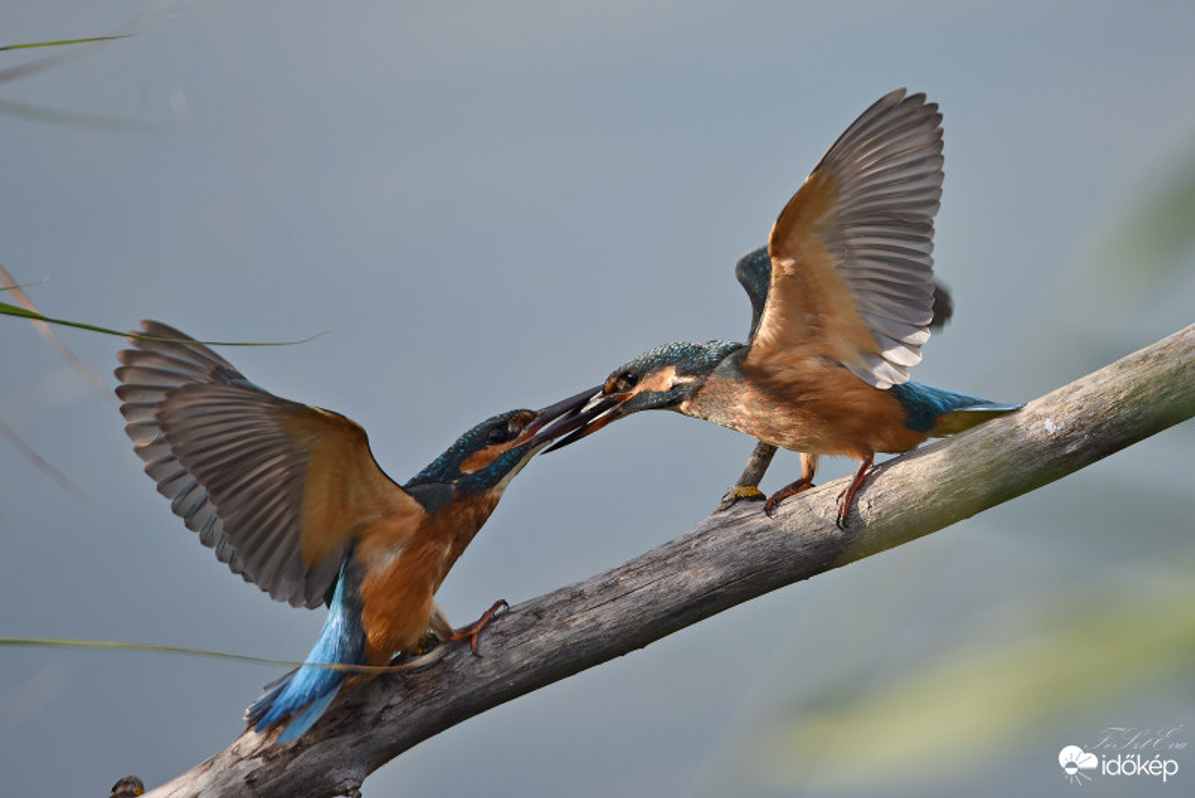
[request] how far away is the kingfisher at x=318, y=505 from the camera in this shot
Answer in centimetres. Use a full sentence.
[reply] The camera is separated from the kingfisher at x=318, y=505 by 57.3 centimetres.
